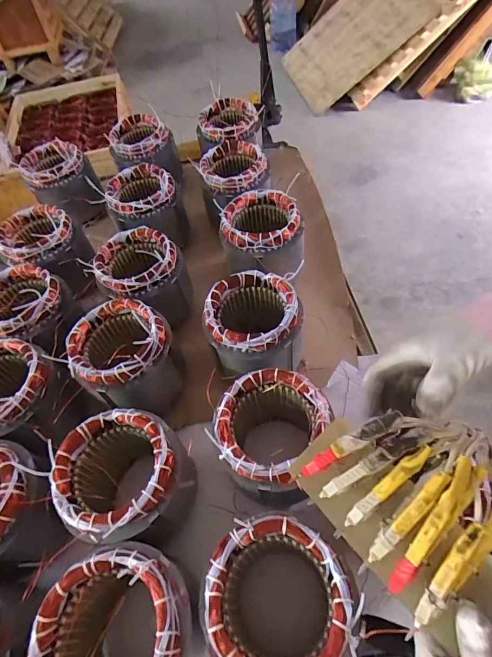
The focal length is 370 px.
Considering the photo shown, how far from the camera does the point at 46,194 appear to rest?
90.3 centimetres

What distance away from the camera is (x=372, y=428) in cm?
31.1

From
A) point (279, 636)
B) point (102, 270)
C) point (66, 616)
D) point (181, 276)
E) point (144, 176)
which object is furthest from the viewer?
point (144, 176)

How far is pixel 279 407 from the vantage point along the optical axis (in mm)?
585

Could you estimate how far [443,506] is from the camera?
0.27 m

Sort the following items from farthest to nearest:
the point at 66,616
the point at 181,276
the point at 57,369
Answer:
1. the point at 181,276
2. the point at 57,369
3. the point at 66,616

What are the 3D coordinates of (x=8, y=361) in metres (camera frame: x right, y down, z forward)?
(-0.378, 0.052, 0.590)

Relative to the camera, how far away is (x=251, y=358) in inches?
21.48

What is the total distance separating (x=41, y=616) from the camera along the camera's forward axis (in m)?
0.36

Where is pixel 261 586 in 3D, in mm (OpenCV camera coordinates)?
(21, 344, 493)

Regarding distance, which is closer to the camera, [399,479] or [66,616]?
[399,479]

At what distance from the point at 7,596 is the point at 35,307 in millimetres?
389

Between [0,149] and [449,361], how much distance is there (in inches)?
101.42

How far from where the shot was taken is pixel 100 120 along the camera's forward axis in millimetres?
2400

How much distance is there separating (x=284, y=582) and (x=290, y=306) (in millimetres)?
380

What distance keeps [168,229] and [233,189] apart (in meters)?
0.17

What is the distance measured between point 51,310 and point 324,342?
48.2 cm

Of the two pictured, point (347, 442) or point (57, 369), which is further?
point (57, 369)

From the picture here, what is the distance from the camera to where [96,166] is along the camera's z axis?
1.75m

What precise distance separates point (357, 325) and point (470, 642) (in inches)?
19.89

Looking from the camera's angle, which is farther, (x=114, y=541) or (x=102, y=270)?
(x=102, y=270)

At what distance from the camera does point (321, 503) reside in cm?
32.5

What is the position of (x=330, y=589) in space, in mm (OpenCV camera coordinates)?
(84, 258, 367)
